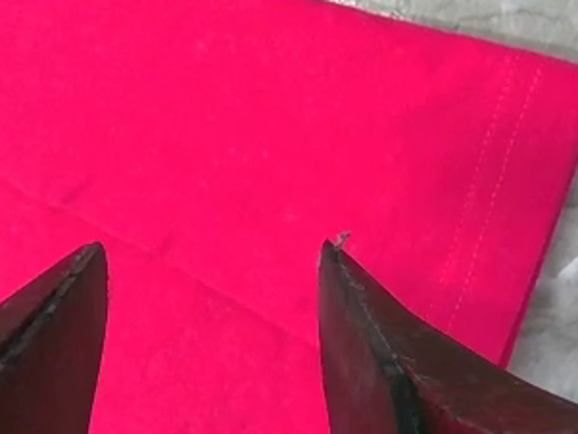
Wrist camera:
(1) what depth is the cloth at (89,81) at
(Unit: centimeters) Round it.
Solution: ~25 cm
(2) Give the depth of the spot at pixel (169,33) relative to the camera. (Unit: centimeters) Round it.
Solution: ~24 cm
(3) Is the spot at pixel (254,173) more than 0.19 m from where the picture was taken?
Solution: yes
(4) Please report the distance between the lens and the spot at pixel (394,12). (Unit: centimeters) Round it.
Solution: ~22 cm
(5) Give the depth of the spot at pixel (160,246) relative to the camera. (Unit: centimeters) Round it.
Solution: ~25 cm
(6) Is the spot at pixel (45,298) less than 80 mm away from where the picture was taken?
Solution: no
